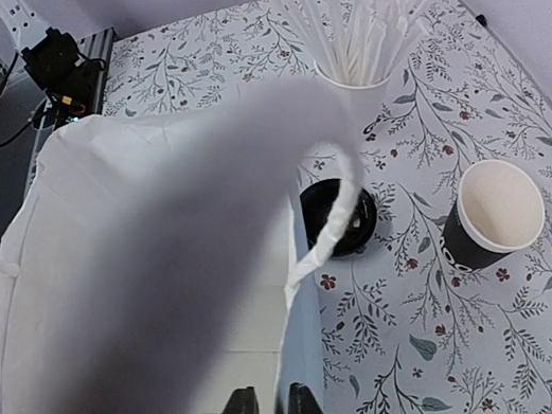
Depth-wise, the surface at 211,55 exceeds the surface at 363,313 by 22 cm.
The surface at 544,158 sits 41 cm from the camera.
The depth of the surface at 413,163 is 42 cm.
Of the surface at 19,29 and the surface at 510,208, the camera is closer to the surface at 510,208.
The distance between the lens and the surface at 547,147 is 41 cm.
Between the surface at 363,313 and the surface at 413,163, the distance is 20 cm.
